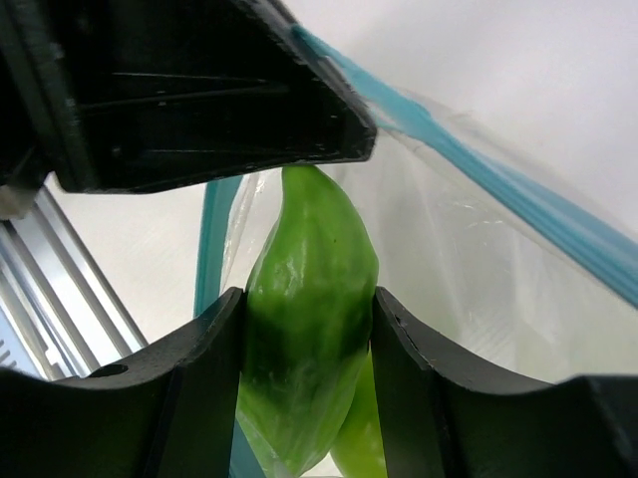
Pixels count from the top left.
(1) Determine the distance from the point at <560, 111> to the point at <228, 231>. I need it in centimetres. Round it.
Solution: 24 centimetres
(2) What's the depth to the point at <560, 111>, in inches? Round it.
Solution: 10 inches
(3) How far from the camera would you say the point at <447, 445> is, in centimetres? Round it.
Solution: 6 centimetres
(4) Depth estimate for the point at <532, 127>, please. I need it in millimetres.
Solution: 251 millimetres
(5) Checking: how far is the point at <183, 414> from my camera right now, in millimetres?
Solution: 72 millimetres
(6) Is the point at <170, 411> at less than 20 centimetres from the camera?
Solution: yep
